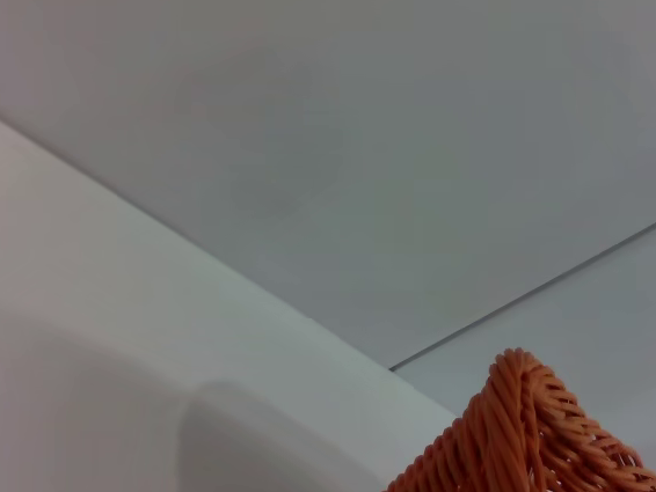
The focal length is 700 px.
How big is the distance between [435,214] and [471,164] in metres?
0.035

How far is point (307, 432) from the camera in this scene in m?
0.338

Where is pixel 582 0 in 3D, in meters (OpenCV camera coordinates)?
(0.103, -0.100, 0.288)

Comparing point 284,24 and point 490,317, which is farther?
point 490,317

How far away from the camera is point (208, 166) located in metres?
0.314

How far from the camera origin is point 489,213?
1.225ft

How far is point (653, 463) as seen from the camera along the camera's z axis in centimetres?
69.5

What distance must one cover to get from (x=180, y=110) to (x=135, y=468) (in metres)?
0.140

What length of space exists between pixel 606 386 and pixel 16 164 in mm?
456

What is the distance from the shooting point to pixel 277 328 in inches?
14.65

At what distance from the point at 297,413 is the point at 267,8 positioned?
7.33 inches

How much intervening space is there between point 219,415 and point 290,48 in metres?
0.150

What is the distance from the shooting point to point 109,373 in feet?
0.821

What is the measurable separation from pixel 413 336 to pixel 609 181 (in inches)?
5.88

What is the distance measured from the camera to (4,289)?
23.2cm

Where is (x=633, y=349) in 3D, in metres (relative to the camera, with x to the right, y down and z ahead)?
(0.220, 0.075, 0.514)

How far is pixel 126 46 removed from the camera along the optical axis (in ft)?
0.868

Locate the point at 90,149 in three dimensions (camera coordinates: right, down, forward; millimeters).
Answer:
(-99, -40, 296)

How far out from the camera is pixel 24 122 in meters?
0.280
